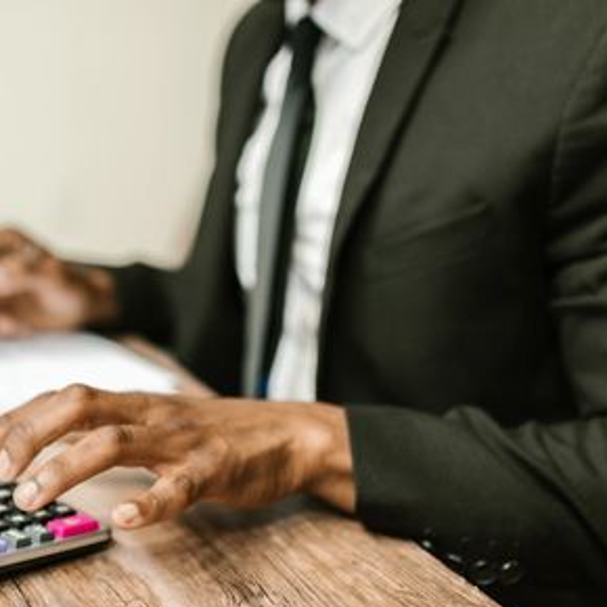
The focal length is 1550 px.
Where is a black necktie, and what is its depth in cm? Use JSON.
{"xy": [281, 210], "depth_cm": 97.6}
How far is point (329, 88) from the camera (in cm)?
99.8
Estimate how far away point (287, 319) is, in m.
1.025
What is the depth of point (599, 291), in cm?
82.8
